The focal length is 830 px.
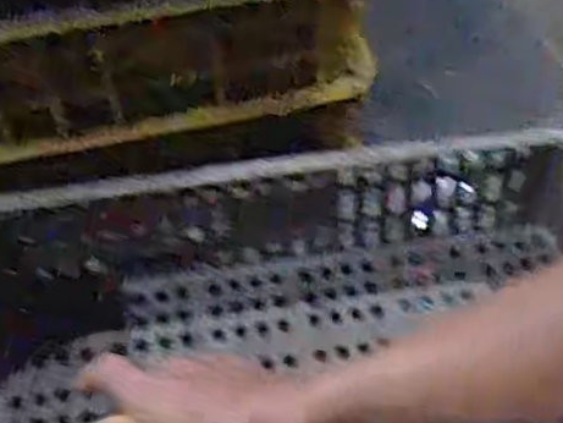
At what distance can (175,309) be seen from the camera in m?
0.808

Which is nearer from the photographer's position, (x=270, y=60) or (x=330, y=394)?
(x=330, y=394)

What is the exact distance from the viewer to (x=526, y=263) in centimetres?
82.1

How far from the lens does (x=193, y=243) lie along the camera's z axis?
2.716ft

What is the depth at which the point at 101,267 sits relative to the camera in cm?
81.5

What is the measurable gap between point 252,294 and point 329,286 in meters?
0.076

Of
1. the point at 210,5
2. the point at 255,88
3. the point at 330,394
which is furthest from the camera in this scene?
the point at 255,88

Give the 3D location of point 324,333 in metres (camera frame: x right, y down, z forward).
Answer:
(0.041, 0.117, 0.784)

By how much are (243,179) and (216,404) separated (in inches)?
12.93

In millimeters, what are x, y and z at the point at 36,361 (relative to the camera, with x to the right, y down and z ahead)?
(-221, 138, 778)

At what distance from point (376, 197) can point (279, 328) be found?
15.7 cm

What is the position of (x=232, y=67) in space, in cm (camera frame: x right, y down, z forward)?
(-4.3, -13.1, 79.0)

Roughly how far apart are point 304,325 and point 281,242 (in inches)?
3.69

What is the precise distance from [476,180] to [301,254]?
191mm

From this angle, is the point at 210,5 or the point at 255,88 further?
the point at 255,88

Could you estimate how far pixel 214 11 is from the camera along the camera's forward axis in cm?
74.2

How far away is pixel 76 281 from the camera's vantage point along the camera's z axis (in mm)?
807

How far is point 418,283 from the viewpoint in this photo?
81.3 cm

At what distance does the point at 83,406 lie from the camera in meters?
0.763

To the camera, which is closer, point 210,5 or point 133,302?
point 210,5

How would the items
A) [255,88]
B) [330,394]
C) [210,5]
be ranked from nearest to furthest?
[330,394]
[210,5]
[255,88]

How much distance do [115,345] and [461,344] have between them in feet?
1.541

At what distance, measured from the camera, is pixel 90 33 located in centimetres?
72.9
